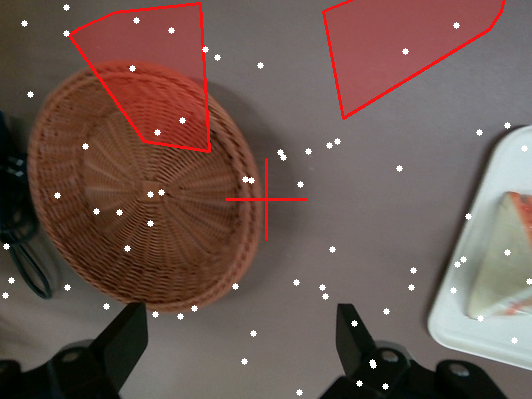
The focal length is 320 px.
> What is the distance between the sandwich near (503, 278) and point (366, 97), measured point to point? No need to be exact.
~9 inches
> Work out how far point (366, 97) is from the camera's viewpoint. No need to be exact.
~13 inches
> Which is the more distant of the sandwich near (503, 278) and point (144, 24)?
Point (144, 24)
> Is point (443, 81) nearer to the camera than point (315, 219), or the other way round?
Point (443, 81)
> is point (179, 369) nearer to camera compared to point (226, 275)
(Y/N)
N
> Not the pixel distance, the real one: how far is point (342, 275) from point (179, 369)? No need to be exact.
~12 inches
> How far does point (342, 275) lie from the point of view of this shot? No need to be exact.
~16 inches
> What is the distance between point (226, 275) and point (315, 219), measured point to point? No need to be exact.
~5 inches
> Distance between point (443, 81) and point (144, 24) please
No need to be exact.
~13 inches
